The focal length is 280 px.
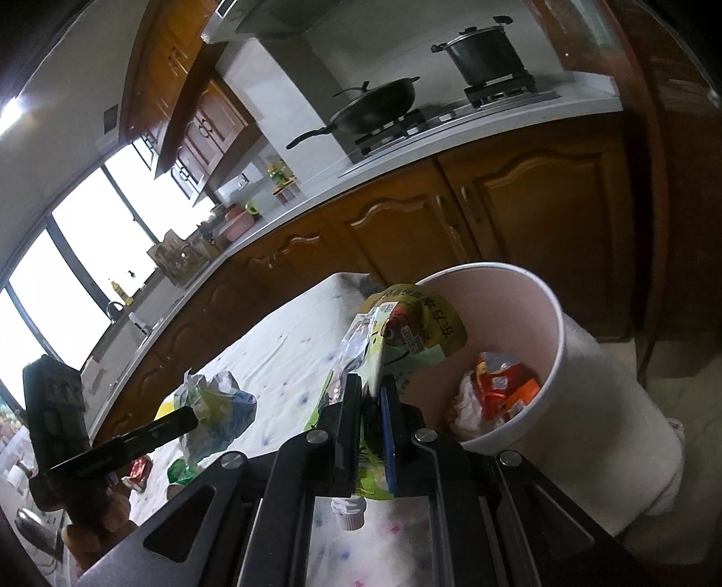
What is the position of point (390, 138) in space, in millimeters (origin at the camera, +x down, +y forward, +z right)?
(-554, 777, 79)

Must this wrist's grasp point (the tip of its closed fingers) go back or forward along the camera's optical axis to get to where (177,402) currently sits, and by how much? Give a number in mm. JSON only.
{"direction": "forward", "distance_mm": 37}

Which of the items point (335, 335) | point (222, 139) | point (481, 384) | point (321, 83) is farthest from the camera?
point (222, 139)

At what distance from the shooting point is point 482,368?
1.038ft

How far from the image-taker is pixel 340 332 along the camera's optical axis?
1.174 feet

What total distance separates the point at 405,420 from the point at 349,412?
2.0 centimetres

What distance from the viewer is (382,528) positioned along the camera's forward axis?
152 millimetres

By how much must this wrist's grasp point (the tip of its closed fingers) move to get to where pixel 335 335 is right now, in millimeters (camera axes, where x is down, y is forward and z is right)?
(-4, 228, -40)

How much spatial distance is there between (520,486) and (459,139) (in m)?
0.604

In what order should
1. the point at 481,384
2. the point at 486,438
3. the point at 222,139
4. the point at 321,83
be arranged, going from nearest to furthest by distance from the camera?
1. the point at 486,438
2. the point at 481,384
3. the point at 321,83
4. the point at 222,139

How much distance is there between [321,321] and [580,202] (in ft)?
1.942

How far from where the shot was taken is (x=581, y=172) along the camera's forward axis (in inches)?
15.39

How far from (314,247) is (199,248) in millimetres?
1164

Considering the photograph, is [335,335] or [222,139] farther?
[222,139]

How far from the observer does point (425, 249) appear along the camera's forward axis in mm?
776

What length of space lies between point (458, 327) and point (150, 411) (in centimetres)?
158.2

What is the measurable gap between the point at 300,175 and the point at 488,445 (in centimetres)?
128.4

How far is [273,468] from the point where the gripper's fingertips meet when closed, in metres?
0.071

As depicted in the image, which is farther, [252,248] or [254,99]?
[252,248]

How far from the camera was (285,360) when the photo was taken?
0.394m

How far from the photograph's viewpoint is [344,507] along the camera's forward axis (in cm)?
11.2

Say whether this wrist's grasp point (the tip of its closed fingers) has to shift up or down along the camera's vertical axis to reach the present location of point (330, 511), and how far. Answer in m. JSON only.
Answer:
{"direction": "down", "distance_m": 0.126}

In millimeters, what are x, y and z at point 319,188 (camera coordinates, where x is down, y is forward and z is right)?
(-442, 931, -170)

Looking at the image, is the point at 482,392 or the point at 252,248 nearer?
the point at 482,392

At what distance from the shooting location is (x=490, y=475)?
0.063m

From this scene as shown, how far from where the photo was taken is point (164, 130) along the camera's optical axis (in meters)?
1.033

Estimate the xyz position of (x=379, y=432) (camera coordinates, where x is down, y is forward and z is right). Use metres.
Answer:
(0.048, 0.101, 0.005)
